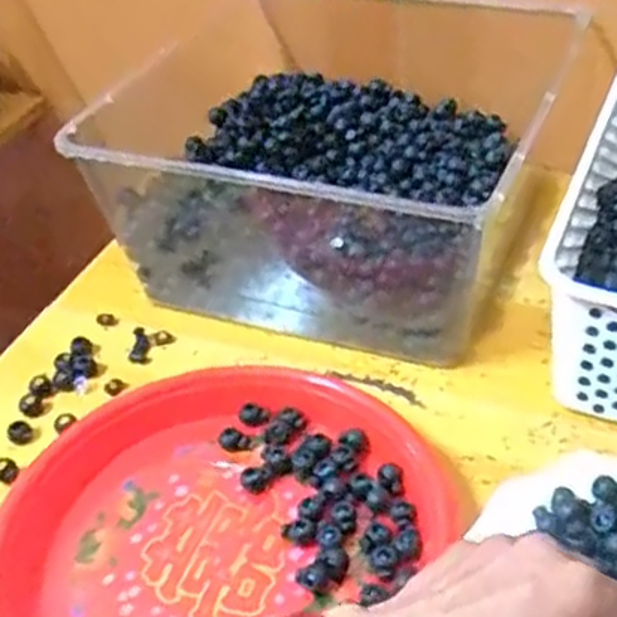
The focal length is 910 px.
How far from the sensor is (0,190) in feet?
4.944

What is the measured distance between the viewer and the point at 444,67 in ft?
2.533

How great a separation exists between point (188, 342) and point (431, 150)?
0.826 feet

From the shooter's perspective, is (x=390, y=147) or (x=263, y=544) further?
(x=390, y=147)

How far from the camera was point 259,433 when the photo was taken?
572 mm

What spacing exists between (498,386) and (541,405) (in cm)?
3.4

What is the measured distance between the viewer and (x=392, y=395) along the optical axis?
604 mm

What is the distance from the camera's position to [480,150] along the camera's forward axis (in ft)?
2.391

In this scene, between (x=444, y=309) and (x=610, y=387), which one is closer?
(x=610, y=387)

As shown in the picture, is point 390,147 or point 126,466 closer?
point 126,466

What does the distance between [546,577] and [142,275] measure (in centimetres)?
43.5

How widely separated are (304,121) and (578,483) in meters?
0.404

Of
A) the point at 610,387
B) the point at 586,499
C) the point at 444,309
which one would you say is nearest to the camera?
the point at 586,499

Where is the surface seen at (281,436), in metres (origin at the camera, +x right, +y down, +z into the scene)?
(-0.017, 0.081, 0.566)

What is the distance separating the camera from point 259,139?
758mm

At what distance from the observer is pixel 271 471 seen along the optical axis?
0.551 metres

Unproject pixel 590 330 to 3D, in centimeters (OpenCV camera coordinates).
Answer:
(16.1, 1.3, 51.2)

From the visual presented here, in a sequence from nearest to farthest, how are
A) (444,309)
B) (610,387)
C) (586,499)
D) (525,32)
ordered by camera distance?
(586,499), (610,387), (444,309), (525,32)

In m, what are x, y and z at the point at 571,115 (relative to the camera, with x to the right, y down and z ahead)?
(0.211, -0.154, 0.727)

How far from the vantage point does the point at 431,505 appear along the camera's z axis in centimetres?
51.6

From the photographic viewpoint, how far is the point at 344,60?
2.649 ft

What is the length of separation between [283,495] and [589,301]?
0.691ft

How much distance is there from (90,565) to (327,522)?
0.136 m
